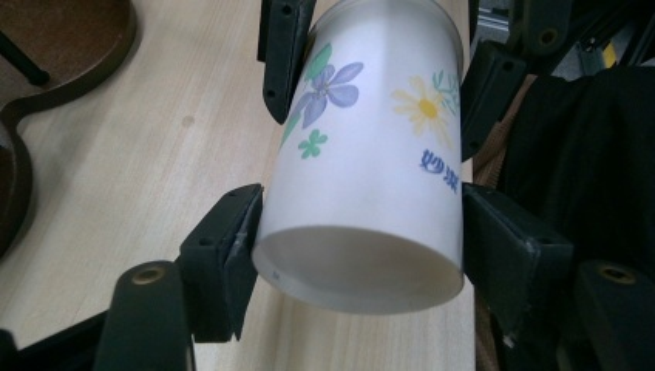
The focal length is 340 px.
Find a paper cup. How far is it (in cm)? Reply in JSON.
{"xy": [357, 248], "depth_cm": 6.5}
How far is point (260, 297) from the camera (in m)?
0.139
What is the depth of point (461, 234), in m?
0.071
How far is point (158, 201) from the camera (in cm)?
14.9
